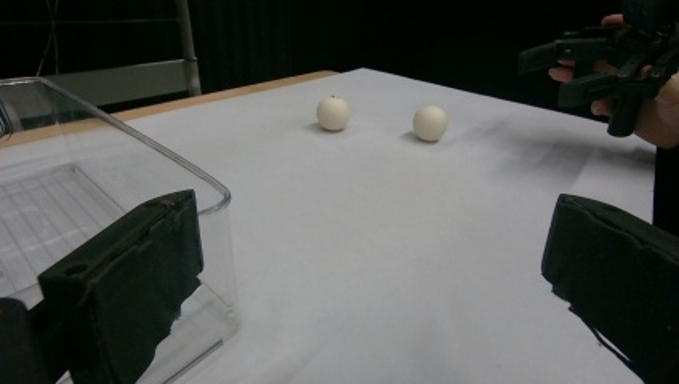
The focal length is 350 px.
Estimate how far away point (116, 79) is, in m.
1.496
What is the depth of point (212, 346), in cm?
16.8
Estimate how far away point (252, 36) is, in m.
2.126
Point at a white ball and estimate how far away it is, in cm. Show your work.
Location: (333, 111)
Edge pixels: (333, 96), (333, 130)
Span in the image = 130 - 96 = 34 px
Real span: about 3.9 cm
Distance = focal length * real span / span in the image = 350 * 3.9 / 34 = 40.1 cm
